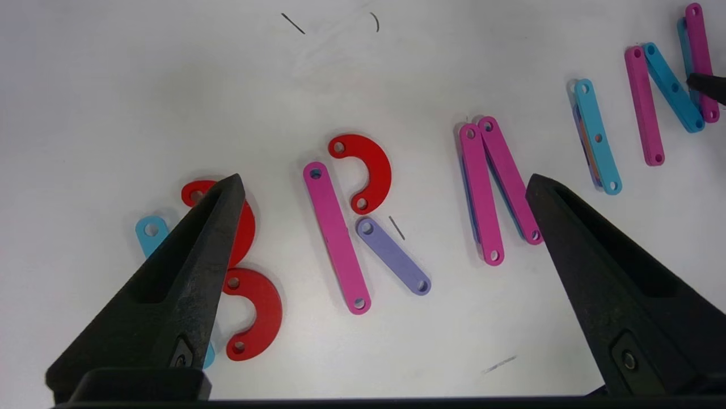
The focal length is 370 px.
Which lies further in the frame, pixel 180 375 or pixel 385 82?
pixel 385 82

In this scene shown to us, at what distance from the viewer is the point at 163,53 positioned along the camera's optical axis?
0.909ft

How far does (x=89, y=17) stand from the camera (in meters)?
0.266

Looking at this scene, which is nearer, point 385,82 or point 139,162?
point 139,162

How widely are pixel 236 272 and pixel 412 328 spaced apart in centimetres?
15.9

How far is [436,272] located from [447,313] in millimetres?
39

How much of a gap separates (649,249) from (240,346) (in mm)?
423

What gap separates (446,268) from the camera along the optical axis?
1.093ft

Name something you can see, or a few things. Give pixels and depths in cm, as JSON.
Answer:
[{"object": "pink strip", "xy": [336, 236], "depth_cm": 29.9}, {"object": "purple strip", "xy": [393, 255], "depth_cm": 31.5}]

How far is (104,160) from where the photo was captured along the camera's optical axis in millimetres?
267

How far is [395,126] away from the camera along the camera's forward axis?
321mm

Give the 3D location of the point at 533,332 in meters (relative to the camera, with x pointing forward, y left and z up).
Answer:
(0.355, -0.170, -0.127)

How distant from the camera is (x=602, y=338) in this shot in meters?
0.088

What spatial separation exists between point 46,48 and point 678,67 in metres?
0.597

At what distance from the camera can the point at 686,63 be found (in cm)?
40.3

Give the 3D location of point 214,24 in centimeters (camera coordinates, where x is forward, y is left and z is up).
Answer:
(28.6, 11.4, 13.9)

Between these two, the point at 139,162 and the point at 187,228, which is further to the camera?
the point at 139,162

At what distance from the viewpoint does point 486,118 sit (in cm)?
33.2
